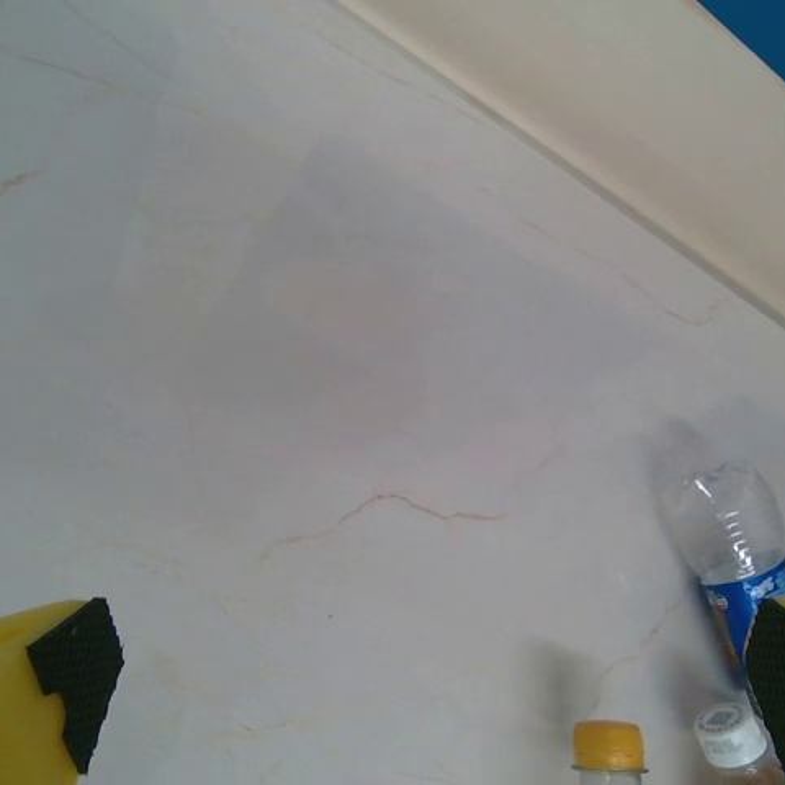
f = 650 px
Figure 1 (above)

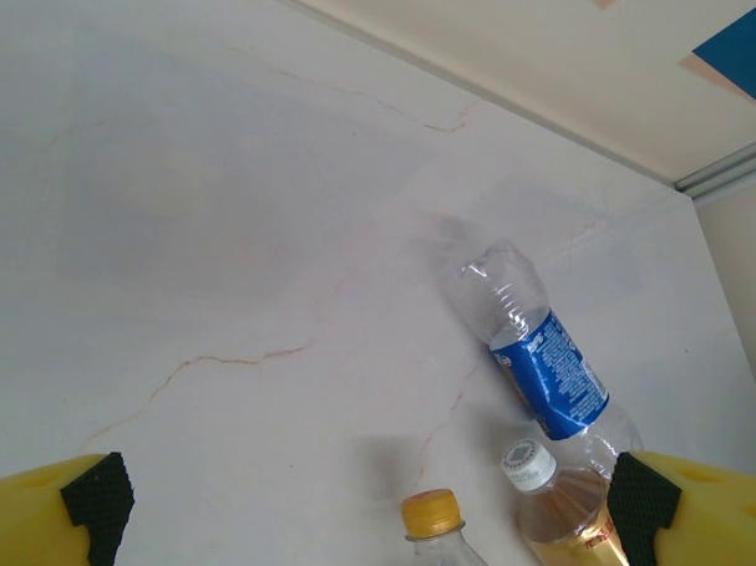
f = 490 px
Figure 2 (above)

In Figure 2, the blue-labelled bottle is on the right.
